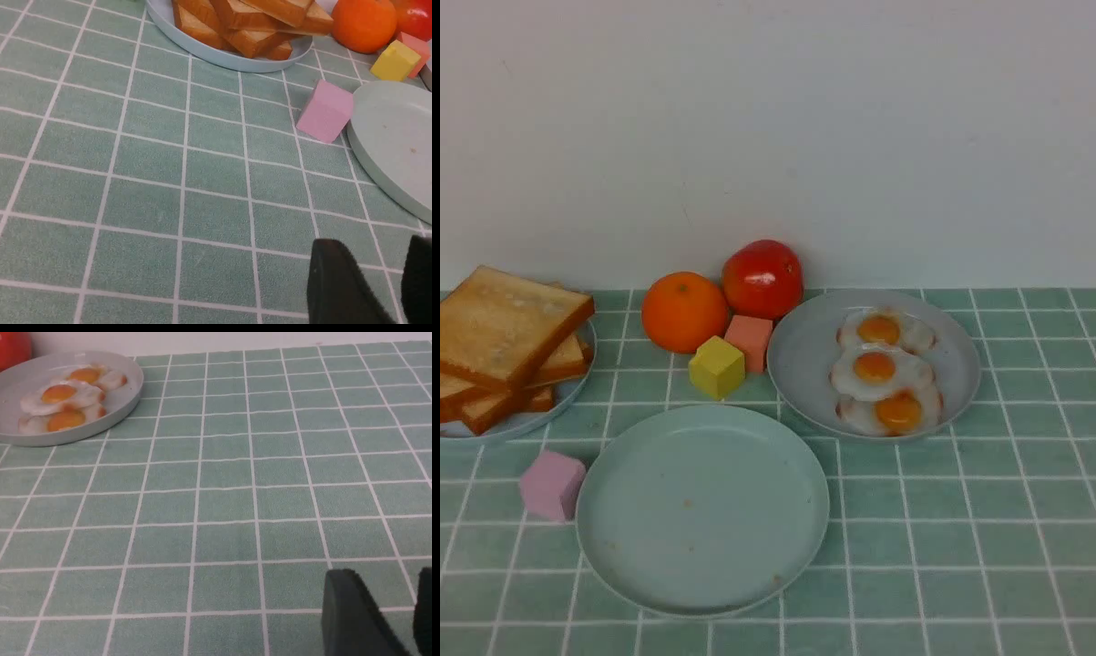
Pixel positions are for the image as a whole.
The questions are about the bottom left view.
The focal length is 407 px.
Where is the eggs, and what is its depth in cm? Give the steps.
Pixel: (61, 395)
Opposite edges: (20, 404), (100, 389)
Span in pixels = √((100 − 20)² + (404 − 389)²) = 81 px
Actual span ≈ 8.6 cm
Depth = focal length × actual span / span in pixels = 407 × 8.6 / 81 = 43.2 cm
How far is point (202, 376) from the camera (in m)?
0.502
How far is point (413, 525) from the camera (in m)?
0.306
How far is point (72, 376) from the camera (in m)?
0.493
